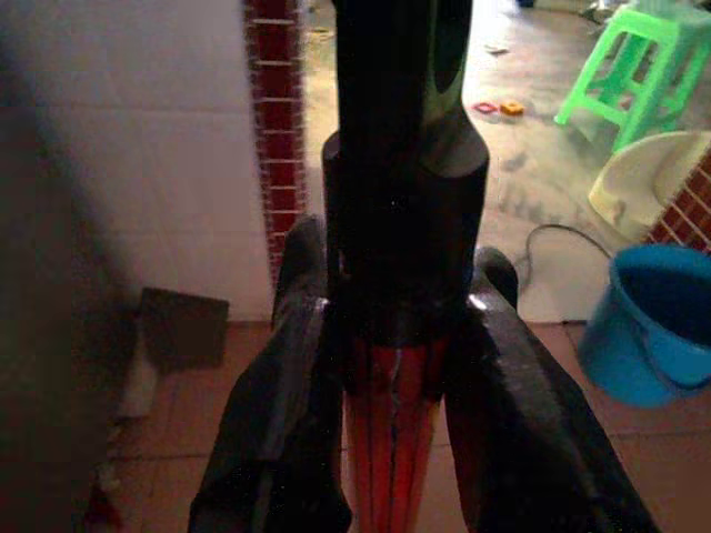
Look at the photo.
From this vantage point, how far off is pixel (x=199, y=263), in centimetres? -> Somewhere near 85.5 cm.
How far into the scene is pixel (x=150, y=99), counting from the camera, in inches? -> I'd say 24.6 in.
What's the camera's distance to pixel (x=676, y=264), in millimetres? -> Roughly 881 mm from the viewpoint.
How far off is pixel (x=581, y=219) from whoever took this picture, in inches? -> Depth: 49.6 in.
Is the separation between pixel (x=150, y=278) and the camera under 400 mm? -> nope
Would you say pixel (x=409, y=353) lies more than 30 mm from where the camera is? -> yep
